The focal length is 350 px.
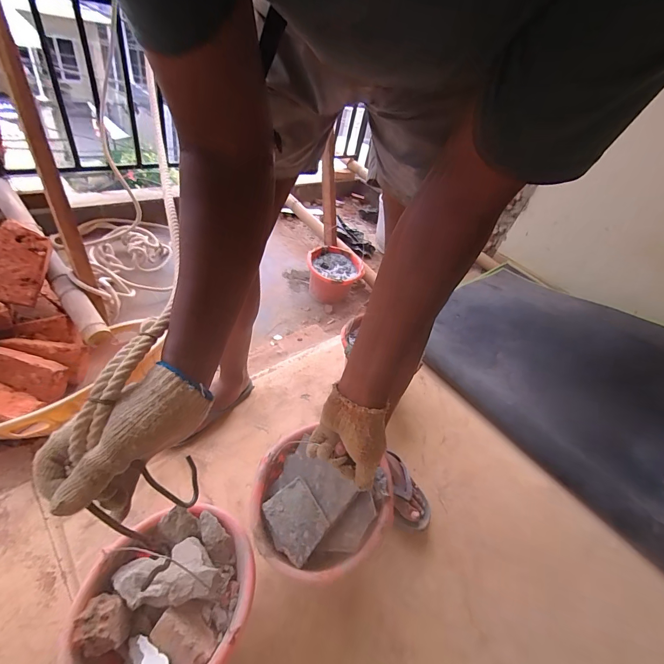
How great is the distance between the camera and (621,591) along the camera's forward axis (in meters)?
0.765

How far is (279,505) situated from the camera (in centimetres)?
57.7

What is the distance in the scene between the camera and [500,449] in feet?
3.337

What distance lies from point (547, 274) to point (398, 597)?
1.567m

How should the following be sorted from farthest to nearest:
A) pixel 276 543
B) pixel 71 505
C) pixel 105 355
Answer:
pixel 105 355
pixel 276 543
pixel 71 505

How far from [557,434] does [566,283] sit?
0.851m

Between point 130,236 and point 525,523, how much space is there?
164.8 centimetres

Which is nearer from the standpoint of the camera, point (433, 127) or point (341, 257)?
point (433, 127)

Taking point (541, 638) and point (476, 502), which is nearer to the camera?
point (541, 638)

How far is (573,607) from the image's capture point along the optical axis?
739mm

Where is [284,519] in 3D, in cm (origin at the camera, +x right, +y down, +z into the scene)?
(-7.8, 30.6, 56.7)

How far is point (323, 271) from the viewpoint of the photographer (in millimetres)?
1385

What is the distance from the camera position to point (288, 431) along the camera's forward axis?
2.958ft

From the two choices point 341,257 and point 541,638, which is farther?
point 341,257

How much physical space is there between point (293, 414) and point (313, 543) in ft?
1.382

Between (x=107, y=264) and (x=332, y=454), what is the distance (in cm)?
128.9

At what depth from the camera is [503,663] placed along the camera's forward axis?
0.644 meters

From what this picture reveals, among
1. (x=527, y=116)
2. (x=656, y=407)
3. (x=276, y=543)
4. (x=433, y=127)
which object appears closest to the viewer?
(x=527, y=116)

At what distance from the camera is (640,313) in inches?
53.84

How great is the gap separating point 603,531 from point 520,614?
32.8 cm

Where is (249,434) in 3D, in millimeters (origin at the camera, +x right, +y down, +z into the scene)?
(-208, 259, 877)

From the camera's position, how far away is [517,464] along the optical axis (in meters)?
0.991

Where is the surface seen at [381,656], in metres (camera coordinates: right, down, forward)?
(0.087, 0.567, 0.608)
